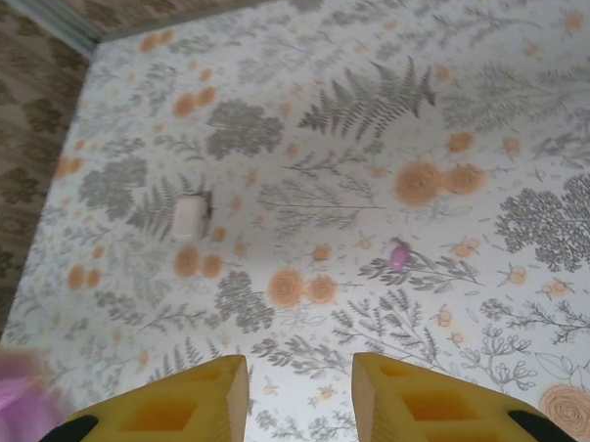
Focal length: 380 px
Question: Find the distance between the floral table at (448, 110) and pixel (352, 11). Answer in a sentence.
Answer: The distance of the floral table at (448, 110) from pixel (352, 11) is about 19.3cm.

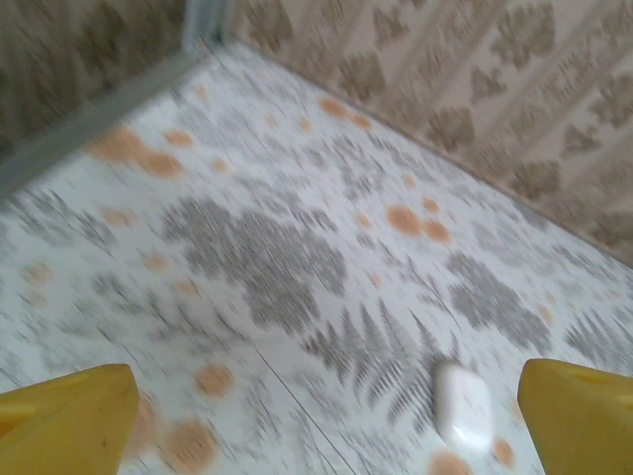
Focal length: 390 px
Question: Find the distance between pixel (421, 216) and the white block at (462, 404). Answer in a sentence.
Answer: The distance of pixel (421, 216) from the white block at (462, 404) is about 20.7cm.

